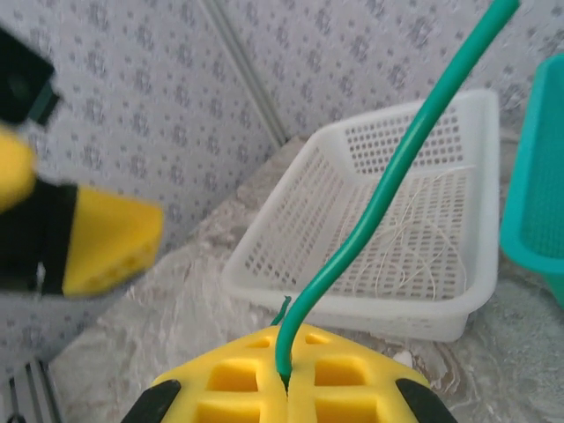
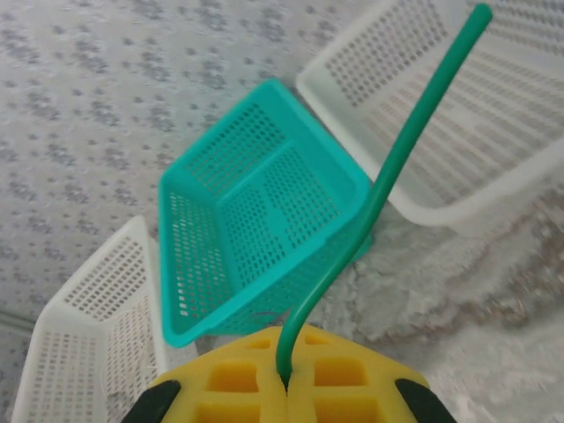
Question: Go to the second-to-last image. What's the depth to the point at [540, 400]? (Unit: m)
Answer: about 0.257 meters

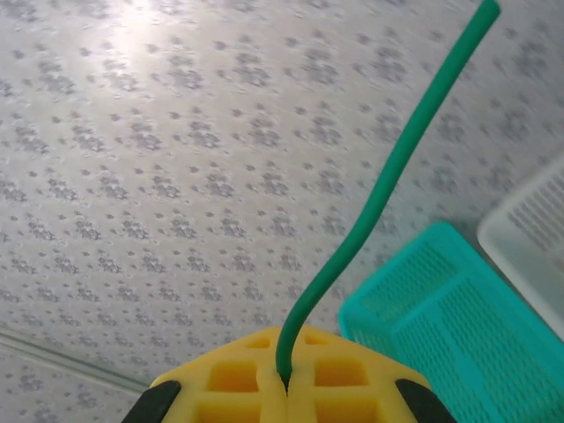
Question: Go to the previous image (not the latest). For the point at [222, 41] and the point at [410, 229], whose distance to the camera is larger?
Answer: the point at [222, 41]

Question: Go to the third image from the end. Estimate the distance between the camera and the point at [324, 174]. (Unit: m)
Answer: about 0.542 meters

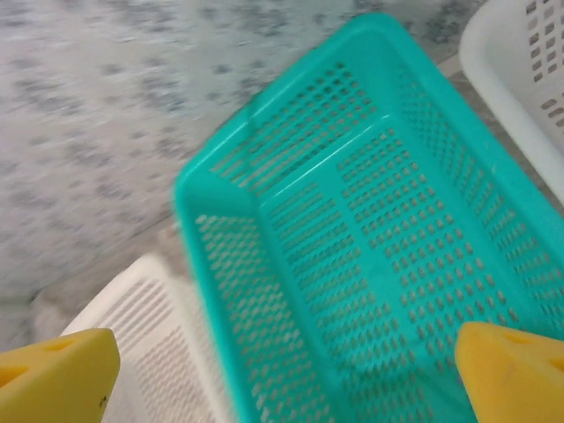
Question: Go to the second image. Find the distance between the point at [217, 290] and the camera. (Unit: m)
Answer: about 0.458 meters

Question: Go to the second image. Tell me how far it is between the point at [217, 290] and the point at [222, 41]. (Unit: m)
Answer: about 0.359 meters

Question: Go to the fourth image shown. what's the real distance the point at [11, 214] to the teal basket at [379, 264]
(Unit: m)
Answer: about 0.440 meters

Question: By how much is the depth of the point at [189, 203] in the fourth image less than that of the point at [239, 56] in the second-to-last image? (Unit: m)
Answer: 0.073 meters

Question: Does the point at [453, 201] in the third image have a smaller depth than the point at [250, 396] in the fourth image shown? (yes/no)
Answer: no

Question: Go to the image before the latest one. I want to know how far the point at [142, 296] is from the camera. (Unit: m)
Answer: about 0.711 meters

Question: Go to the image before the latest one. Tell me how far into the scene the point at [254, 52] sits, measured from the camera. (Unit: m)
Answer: about 0.425 meters

